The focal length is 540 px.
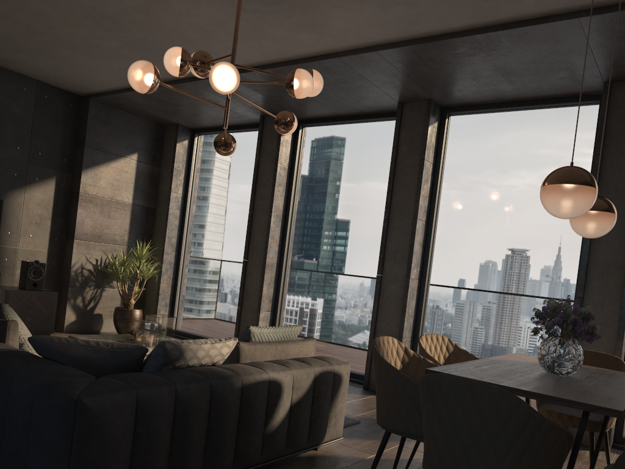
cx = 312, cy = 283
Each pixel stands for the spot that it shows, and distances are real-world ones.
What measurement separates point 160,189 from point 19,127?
196 cm

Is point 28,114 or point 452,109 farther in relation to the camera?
point 28,114

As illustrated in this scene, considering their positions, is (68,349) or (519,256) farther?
(519,256)

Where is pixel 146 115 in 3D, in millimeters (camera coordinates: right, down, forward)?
(-2254, -2296, 7333)

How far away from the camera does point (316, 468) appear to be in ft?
10.4

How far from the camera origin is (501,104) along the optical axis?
5231 millimetres

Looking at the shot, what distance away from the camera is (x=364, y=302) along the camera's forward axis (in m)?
6.04

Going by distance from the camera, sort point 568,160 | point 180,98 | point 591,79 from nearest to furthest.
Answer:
1. point 591,79
2. point 568,160
3. point 180,98

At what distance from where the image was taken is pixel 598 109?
188 inches

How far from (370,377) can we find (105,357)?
3.57 metres

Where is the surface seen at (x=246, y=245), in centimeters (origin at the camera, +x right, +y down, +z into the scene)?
(-82, -48, 672)

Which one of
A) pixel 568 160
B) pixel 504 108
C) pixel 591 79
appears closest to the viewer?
pixel 591 79

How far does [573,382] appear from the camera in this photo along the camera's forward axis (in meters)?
2.52

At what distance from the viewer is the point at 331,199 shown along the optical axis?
6.38m

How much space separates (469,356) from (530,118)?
2767mm

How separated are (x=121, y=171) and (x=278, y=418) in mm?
5495

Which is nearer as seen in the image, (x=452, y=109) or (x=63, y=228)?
(x=452, y=109)

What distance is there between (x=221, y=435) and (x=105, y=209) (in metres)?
5.44

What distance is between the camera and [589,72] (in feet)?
14.3

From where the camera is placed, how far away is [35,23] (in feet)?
15.8

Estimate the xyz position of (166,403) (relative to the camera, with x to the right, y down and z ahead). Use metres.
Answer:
(-0.62, 0.51, 2.31)

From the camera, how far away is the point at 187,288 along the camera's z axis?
25.4ft

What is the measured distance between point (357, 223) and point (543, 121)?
7.06 ft
